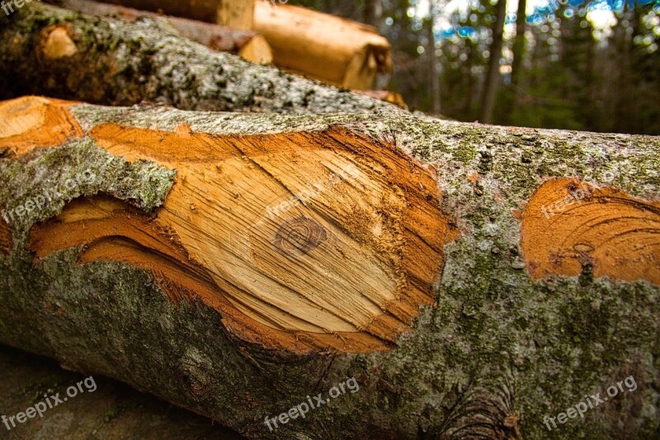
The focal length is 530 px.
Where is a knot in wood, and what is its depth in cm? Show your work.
Location: (299, 237)
Endpoints: (274, 244), (324, 229)
Apparent size = √((324 − 274)² + (244 − 229)²) = 52 px
Physical size ≈ 4.0 cm
Distance = focal length × physical size ÷ apparent size = 530 × 4.0 ÷ 52 = 40.8 cm
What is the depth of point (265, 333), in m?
0.41
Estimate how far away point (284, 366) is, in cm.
40.2
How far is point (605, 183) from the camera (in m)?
0.38
